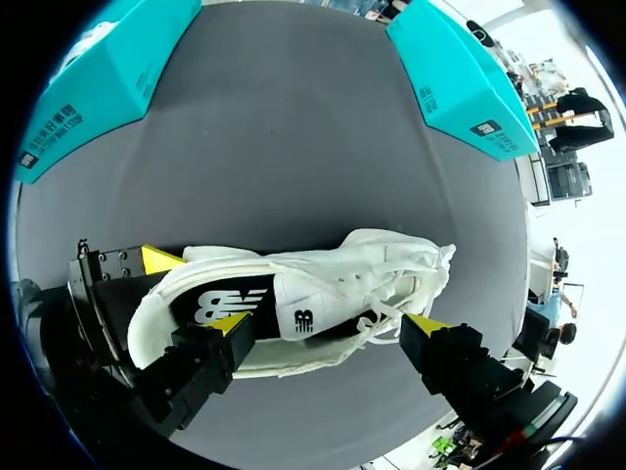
Input: How far off is the tongue at (306, 311) from whoever took this picture (mm)? A rough figure will do. Say it as you would aloud.
Output: one hundred twenty-five millimetres
Input: How far off is pixel (343, 178) from whoever took this picture (mm)? A rough figure will do. Say it as you would aloud.
Output: two hundred sixteen millimetres
Input: How far off is pixel (252, 376) from whoever took this picture (mm)? A rough figure will do. Say it as you would aloud.
Output: one hundred seven millimetres
